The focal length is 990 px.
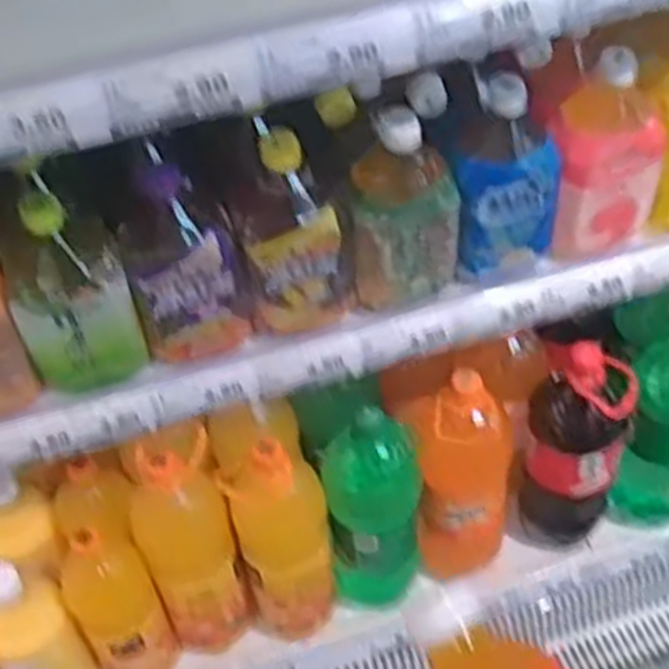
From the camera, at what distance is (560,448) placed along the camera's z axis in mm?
1034

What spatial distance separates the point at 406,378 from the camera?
1.213 m

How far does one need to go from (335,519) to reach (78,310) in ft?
1.200

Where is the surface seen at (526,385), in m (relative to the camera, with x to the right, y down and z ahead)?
(0.201, 0.053, 1.045)

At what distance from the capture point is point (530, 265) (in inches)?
35.73

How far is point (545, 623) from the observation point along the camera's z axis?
3.794ft

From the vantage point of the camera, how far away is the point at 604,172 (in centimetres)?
85.7

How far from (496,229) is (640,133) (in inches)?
5.64

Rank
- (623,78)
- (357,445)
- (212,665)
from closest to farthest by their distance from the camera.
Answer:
(623,78) < (357,445) < (212,665)

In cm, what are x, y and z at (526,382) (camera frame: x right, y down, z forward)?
(20.1, 5.1, 104.4)

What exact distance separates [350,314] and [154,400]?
19.3 cm

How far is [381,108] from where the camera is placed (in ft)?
2.682

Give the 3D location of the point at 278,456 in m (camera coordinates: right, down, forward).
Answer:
(-0.052, 0.113, 0.919)

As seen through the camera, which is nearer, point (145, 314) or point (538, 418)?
point (145, 314)

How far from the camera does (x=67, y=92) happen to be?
2.098ft

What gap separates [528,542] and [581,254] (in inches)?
16.29

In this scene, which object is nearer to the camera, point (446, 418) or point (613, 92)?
point (613, 92)

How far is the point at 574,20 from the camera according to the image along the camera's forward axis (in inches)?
27.58

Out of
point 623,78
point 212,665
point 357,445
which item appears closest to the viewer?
point 623,78

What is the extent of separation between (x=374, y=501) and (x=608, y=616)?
0.367 m

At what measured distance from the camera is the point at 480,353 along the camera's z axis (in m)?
1.126

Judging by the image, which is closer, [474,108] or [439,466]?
[474,108]

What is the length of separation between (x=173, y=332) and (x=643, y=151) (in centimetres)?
43.2
